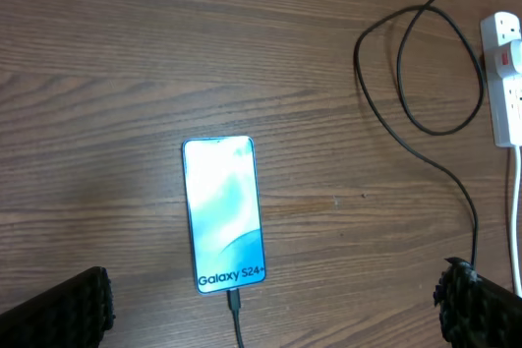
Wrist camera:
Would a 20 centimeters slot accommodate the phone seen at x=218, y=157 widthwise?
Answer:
Yes
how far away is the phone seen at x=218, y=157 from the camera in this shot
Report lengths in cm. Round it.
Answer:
I'd estimate 34 centimeters.
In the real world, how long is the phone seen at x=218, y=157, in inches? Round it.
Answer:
My estimate is 6 inches.
